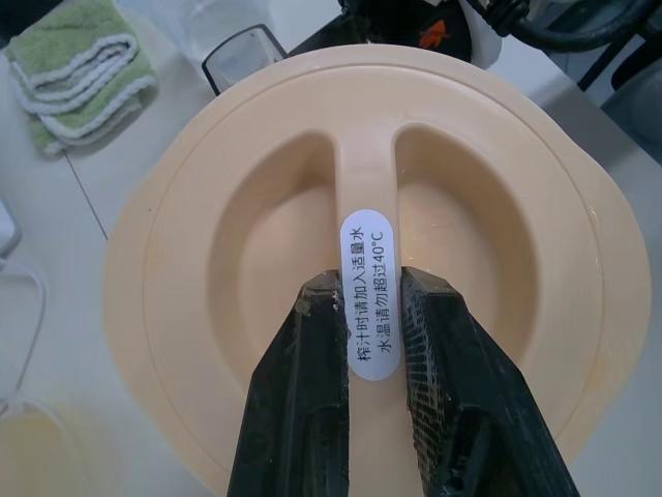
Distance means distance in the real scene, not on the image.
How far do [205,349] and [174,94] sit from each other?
34.9 centimetres

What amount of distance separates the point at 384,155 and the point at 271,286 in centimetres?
4.8

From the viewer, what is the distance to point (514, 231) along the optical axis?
0.354 ft

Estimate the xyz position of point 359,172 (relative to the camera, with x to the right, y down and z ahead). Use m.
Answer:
(0.007, -0.020, 0.107)

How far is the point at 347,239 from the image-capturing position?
4.01 inches

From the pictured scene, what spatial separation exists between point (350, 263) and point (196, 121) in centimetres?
5.9

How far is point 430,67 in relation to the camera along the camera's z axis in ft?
0.376

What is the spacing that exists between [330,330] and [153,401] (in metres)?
0.057

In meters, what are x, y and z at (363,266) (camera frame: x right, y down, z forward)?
(0.008, 0.004, 0.099)

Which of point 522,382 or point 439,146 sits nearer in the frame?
point 522,382

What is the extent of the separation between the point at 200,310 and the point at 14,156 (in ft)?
1.420

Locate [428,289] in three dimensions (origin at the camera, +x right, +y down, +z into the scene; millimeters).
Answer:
(20, 8, 82)

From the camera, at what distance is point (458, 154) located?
11.2 cm

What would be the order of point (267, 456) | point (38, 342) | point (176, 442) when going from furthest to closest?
point (38, 342) → point (176, 442) → point (267, 456)

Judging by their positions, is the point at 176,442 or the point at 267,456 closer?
the point at 267,456

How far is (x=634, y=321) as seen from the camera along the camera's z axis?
3.90 inches

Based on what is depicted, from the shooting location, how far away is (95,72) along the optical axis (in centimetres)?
38.7

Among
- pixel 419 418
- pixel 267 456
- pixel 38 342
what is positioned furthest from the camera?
pixel 38 342

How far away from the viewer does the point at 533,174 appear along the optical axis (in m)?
0.107

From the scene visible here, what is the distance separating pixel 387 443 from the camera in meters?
0.095

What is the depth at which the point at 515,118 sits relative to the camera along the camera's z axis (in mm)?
111

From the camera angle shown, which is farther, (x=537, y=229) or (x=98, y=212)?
(x=98, y=212)

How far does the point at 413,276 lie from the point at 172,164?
0.071 meters
